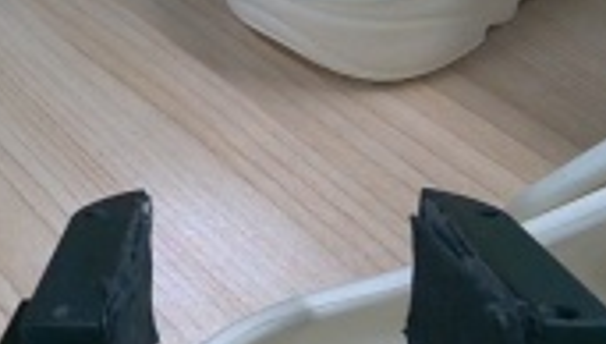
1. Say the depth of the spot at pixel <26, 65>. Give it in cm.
23.9 cm.
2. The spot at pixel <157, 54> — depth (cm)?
24.3 cm.
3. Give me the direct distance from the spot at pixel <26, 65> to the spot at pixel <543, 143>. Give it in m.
0.158 m.
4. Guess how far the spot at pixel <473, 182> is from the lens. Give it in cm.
21.5 cm.
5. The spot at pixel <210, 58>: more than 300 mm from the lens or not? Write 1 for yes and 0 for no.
0
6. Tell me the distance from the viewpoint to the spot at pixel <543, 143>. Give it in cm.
22.5 cm.
